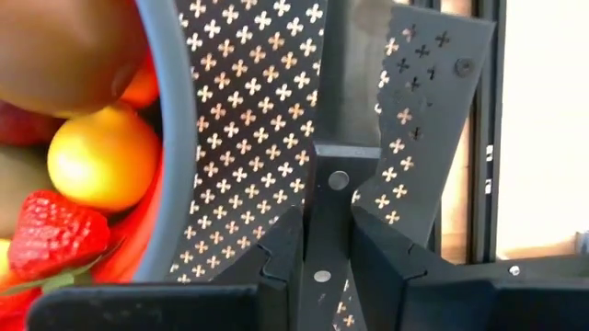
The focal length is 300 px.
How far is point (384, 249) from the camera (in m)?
0.071
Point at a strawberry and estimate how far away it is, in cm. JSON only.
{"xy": [62, 234], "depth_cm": 10.9}
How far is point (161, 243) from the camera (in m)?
0.082
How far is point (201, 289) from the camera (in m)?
0.034
